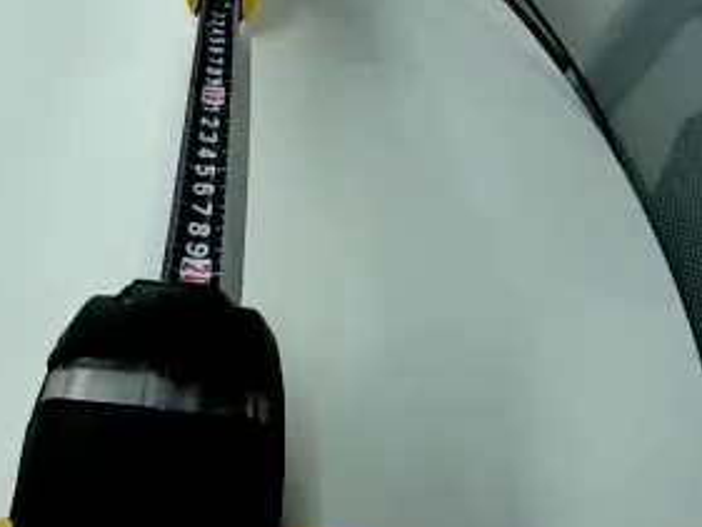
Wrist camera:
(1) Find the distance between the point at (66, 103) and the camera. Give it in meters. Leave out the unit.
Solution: 0.238
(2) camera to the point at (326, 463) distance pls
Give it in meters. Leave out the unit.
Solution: 0.160
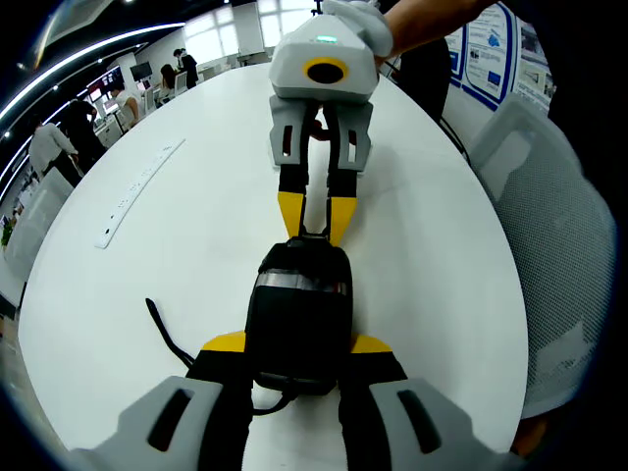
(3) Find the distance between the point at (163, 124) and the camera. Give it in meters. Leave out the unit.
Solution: 0.506
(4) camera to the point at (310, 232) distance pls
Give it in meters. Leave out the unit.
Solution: 0.200
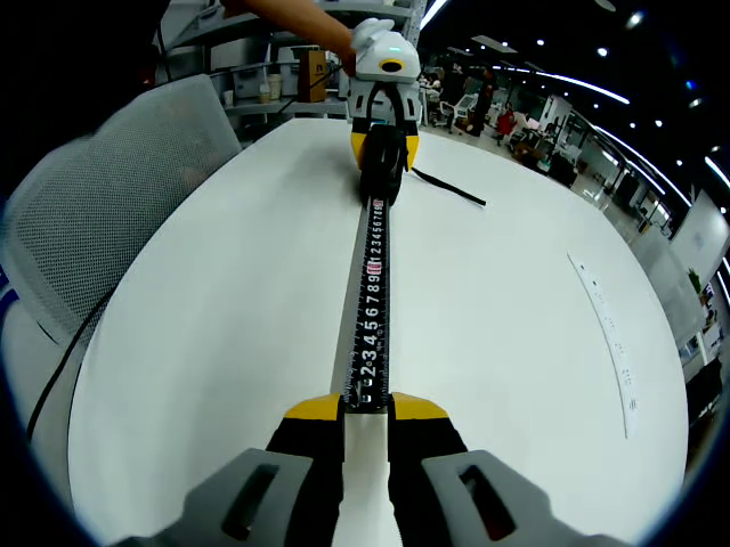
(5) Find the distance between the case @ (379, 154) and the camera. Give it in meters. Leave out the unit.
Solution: 0.225
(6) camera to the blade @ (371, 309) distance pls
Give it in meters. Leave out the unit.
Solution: 0.160
